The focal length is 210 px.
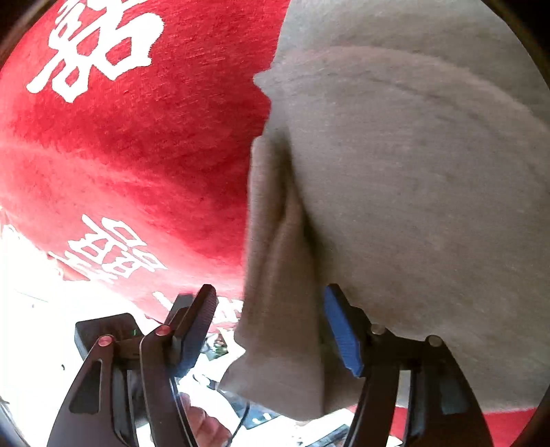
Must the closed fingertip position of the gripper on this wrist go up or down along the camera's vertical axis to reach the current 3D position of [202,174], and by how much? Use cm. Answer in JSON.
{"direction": "up", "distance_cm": 11.3}

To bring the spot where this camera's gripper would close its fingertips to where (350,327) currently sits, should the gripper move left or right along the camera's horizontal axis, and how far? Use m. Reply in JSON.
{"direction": "right", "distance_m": 0.034}

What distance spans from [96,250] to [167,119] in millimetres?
303

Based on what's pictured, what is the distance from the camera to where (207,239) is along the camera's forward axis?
14.61 inches

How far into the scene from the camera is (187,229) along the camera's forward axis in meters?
0.334

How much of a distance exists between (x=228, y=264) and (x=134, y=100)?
38.9 centimetres

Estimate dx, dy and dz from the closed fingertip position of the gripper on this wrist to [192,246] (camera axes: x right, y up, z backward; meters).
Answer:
(-0.146, 0.013, -0.248)

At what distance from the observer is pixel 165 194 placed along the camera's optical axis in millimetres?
260

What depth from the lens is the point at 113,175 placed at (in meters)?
0.209

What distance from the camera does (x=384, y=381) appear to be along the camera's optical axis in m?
0.051

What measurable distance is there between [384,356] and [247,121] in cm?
24.6

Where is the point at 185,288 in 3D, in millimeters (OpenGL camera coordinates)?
(-233, -152, -538)

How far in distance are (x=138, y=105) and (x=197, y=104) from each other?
0.212 ft

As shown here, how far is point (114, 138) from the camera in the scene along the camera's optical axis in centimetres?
17.4

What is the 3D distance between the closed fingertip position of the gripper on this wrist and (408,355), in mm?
88

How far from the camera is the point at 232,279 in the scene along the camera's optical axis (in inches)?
21.59

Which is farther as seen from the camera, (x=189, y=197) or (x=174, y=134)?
(x=189, y=197)

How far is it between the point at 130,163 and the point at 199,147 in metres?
0.089

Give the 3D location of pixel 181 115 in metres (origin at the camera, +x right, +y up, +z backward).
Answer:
(-0.093, 0.124, -0.183)

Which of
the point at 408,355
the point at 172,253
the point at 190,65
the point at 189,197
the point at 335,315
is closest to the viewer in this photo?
the point at 408,355

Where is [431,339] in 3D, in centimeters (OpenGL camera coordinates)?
(7.1, -4.7, -6.4)

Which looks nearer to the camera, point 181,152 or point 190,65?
point 190,65

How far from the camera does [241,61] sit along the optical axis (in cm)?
15.8

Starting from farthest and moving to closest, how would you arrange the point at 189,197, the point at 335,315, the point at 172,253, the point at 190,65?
the point at 172,253 → the point at 189,197 → the point at 190,65 → the point at 335,315

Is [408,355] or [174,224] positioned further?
[174,224]

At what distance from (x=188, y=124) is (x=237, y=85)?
0.067 meters

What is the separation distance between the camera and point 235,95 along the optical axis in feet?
0.616
